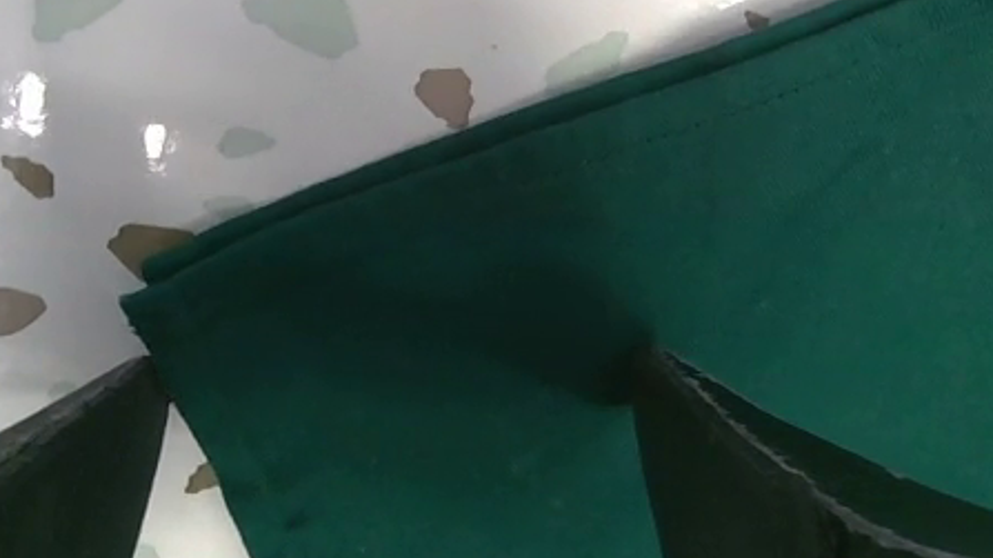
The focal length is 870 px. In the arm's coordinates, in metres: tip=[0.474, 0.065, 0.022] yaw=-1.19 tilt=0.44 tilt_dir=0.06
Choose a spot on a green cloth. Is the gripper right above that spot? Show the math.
Green cloth: at (869, 207)
Where the gripper would land: (397, 349)
Error right in the image ≈ 0.088 m
Error up in the image ≈ 0.021 m
Image right, in the arm's axes = (cos(yaw), sin(yaw)) = (cos(-1.19), sin(-1.19)) = (0.372, -0.928)
Image up, in the arm's axes = (-sin(yaw), cos(yaw)) = (0.928, 0.372)
Move = error right × image right + error up × image up = 0.088 × (0.372, -0.928) + 0.021 × (0.928, 0.372) = (0.052, -0.074) m
New position = tip + move = (0.474, 0.065) + (0.052, -0.074) = (0.526, -0.009) m
Distance to move = √(0.052² + (-0.074)²) = 0.090 m
Lined up (within 0.02 m)? 0.090 ≥ 0.02, so no
